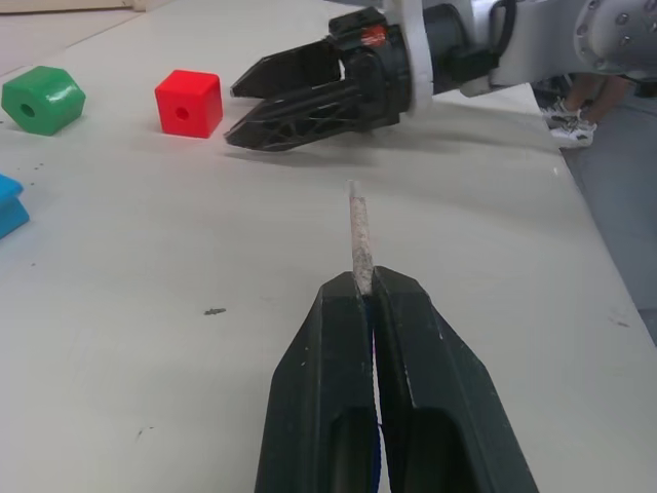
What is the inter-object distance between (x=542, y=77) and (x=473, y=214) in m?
0.095

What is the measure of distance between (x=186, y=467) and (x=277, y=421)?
0.069 meters

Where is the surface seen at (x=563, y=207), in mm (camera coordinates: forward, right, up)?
(213, 125, 20)

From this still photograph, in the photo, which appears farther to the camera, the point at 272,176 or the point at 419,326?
the point at 272,176

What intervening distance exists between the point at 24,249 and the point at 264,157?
0.123 meters

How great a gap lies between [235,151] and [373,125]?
0.263 feet

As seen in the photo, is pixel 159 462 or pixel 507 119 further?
pixel 507 119

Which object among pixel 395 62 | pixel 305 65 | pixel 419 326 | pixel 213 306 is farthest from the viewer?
pixel 305 65

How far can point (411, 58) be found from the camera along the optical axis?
20.1cm

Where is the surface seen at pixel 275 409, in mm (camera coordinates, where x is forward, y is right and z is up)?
(62, -8, -25)

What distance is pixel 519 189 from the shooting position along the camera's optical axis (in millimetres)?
224

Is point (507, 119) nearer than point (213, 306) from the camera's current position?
No

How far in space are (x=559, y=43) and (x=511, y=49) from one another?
24mm

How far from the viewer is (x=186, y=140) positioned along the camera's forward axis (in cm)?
24.1

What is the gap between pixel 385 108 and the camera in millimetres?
211

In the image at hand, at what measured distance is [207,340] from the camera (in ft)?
0.465

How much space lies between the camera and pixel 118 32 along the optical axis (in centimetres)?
38.4

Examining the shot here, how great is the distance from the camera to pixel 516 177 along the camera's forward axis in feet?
0.766

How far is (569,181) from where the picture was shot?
9.16 inches

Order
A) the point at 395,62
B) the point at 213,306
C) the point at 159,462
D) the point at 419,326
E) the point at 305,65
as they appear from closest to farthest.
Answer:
the point at 419,326 → the point at 159,462 → the point at 213,306 → the point at 395,62 → the point at 305,65

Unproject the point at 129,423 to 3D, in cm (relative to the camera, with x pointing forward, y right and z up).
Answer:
(11.9, -5.9, -5.3)

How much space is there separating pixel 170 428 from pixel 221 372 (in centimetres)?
2.2

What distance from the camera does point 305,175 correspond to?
0.221 metres
